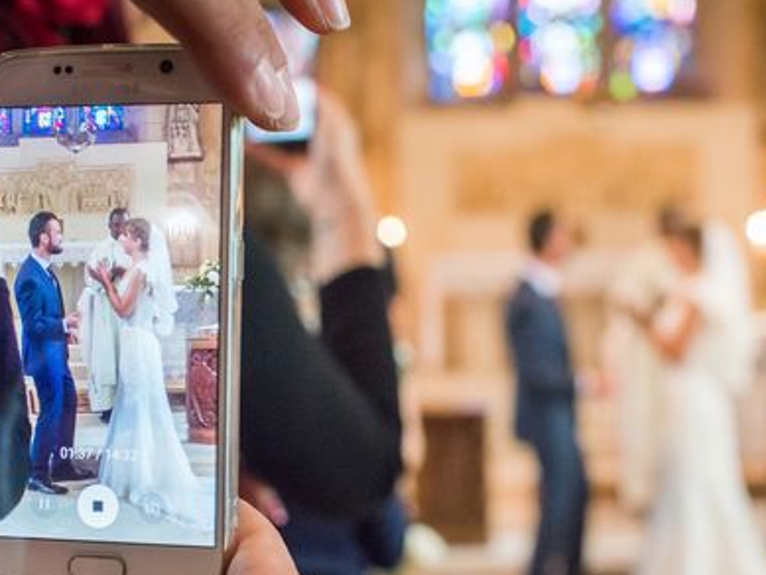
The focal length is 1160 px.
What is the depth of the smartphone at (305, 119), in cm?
80.4
